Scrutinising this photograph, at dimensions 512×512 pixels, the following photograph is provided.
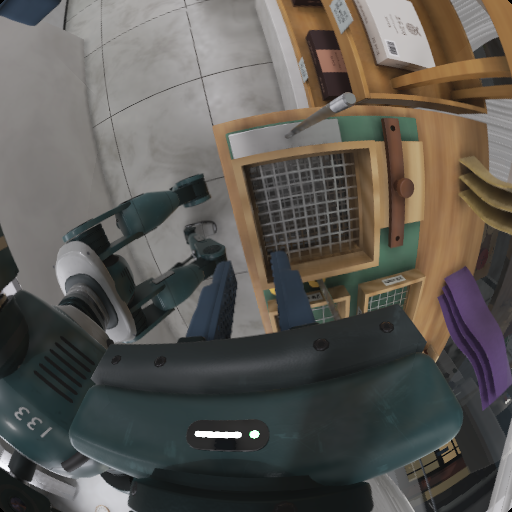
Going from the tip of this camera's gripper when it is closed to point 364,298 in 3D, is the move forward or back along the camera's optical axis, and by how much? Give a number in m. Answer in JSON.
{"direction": "forward", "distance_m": 0.214}

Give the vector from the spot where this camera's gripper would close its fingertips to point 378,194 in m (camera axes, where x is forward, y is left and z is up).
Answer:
(0.052, -0.136, 0.076)

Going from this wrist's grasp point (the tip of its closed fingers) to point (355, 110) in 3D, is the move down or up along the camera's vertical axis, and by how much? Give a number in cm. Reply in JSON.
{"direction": "up", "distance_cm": 24.5}

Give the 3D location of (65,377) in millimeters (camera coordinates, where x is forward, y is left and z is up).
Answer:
(145, 211, -134)

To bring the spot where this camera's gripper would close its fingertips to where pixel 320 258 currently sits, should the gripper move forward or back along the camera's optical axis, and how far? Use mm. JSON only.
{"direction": "forward", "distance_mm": 120}

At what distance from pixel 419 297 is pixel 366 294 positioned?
0.152 metres

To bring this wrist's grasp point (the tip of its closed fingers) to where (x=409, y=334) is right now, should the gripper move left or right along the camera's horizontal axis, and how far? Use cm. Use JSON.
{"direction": "right", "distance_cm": 4.5}

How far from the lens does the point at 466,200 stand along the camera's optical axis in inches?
11.58

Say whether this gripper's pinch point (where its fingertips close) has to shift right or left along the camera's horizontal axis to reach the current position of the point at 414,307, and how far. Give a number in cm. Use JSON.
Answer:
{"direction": "right", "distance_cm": 36.0}

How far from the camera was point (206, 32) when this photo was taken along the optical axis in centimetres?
72.1

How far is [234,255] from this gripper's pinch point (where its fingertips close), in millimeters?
1176

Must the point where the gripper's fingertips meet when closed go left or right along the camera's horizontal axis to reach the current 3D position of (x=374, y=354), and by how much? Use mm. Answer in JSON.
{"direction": "right", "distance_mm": 33}

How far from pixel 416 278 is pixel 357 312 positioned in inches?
5.74

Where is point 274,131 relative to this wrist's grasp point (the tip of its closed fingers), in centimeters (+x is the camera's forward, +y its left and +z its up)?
(12.1, -2.8, 18.7)

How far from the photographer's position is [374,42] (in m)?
0.243

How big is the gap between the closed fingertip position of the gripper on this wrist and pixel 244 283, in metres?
1.271

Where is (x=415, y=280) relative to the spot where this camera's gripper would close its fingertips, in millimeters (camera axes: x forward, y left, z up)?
(197, -321, -40)

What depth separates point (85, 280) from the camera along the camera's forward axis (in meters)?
0.381

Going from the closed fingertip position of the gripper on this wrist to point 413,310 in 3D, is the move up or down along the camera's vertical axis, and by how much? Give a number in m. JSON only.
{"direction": "down", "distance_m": 0.116}
